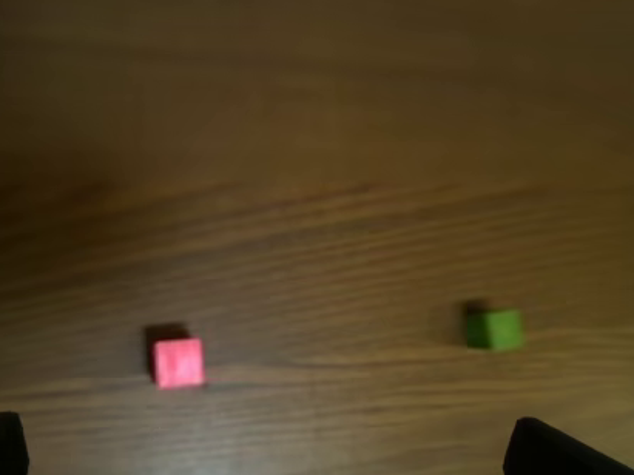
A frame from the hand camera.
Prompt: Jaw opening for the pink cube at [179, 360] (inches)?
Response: 1.1 in, roughly.

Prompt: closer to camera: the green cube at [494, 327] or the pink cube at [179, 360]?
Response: I'd say the pink cube.

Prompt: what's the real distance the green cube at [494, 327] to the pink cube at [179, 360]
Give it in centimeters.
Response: Somewhere around 22.6 cm.

